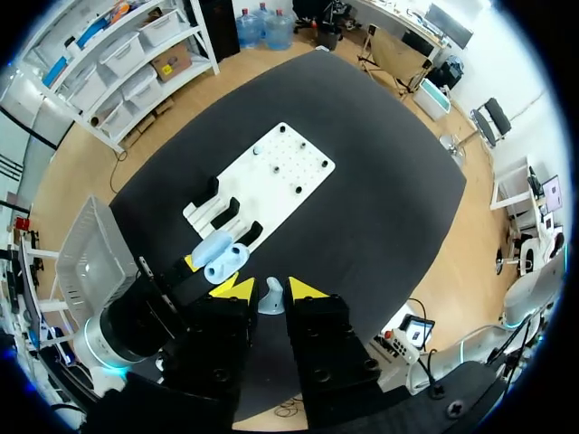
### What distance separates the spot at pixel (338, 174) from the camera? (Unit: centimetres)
Approximately 38.3 centimetres.

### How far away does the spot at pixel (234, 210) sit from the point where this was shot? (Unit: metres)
Somewhere near 0.338 metres.

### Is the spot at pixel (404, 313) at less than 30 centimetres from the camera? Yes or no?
no

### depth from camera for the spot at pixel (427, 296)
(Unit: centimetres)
Around 88.5 centimetres.

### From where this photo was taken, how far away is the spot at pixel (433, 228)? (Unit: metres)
Somewhere near 0.361 metres.

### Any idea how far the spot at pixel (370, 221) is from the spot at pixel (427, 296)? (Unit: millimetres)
I get 1096 millimetres.

